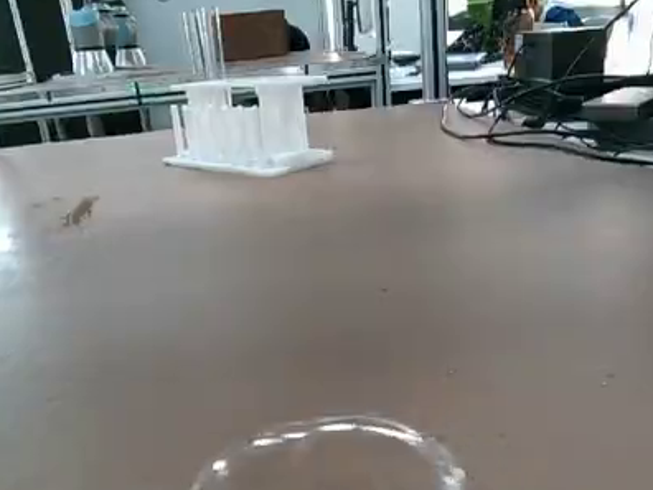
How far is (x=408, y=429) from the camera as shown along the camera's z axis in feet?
0.745

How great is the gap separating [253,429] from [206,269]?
0.203 metres

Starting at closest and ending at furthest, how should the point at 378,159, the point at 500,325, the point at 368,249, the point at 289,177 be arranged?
the point at 500,325, the point at 368,249, the point at 289,177, the point at 378,159

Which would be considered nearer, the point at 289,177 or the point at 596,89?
the point at 289,177

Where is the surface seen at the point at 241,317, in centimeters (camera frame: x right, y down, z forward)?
(-4.6, 3.9, 34.3)

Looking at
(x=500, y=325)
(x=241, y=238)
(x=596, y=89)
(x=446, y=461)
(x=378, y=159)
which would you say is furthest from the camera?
(x=596, y=89)

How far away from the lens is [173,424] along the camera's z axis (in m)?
0.245

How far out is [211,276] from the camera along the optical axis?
41.1cm

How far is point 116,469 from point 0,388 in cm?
10.1

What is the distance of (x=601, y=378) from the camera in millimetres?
249

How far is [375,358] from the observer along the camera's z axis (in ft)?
0.928

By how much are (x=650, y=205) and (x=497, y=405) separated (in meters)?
0.313

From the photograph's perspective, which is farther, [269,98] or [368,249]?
[269,98]

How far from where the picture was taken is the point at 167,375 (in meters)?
0.286

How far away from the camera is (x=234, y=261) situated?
437 mm

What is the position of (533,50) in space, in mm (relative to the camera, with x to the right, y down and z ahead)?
(326, -305, 1024)

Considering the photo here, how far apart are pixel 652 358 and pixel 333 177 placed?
45.5 centimetres

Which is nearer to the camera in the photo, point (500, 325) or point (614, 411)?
point (614, 411)

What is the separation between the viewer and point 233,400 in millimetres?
261

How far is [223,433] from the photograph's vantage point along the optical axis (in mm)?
237

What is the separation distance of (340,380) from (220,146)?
0.552 meters

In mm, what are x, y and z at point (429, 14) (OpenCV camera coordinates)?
(192, -426, 1219)

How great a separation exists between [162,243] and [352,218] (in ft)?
0.492
